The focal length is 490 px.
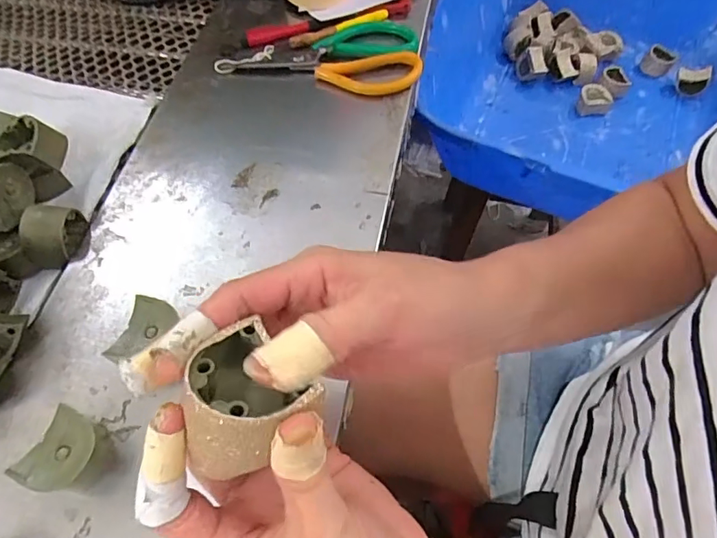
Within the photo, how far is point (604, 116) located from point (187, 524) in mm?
854

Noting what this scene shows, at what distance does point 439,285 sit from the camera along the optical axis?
0.660 feet

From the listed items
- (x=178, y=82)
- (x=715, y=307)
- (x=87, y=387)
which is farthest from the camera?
(x=178, y=82)

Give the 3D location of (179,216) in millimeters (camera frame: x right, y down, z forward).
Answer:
(-147, -43, 401)

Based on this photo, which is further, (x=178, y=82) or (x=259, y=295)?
(x=178, y=82)

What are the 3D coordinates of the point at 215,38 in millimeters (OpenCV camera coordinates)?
(-152, -245, 519)

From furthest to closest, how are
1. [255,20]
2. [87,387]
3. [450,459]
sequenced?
[255,20], [450,459], [87,387]

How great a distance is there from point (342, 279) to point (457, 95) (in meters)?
0.64

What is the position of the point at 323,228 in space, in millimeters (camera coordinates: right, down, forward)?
(-28, -33, 394)

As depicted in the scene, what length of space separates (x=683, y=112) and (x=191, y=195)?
0.81 m

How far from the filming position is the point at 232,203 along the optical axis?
0.41 meters

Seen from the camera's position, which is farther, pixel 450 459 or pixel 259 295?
pixel 450 459

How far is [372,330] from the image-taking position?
18.1 centimetres

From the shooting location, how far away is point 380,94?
46.9cm

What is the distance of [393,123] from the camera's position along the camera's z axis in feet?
1.47

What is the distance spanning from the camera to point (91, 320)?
1.169ft

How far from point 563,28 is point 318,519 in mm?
947

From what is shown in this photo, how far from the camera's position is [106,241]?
0.39 m

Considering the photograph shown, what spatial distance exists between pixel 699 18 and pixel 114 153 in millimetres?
954

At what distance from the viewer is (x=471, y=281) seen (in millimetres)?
213

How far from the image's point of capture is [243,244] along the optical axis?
38.7cm

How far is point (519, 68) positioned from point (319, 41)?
0.48m

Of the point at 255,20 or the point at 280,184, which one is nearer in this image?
the point at 280,184
